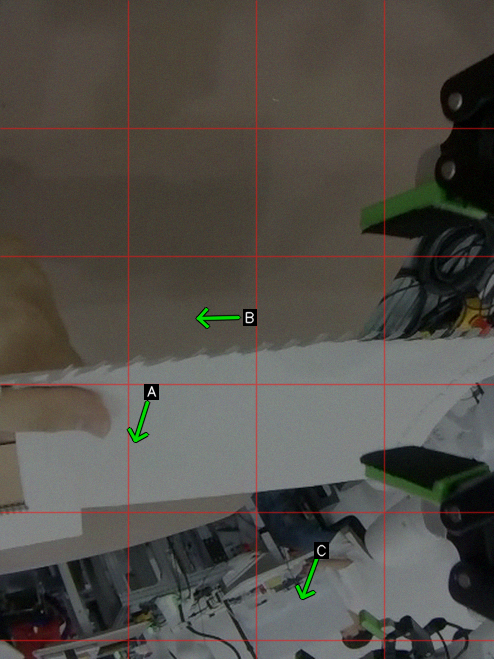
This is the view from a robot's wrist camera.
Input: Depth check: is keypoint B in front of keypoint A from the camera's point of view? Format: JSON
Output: {"answer": false}
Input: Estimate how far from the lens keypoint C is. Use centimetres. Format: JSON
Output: {"answer_cm": 269.2}
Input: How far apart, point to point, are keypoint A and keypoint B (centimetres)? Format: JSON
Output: {"answer_cm": 19.0}
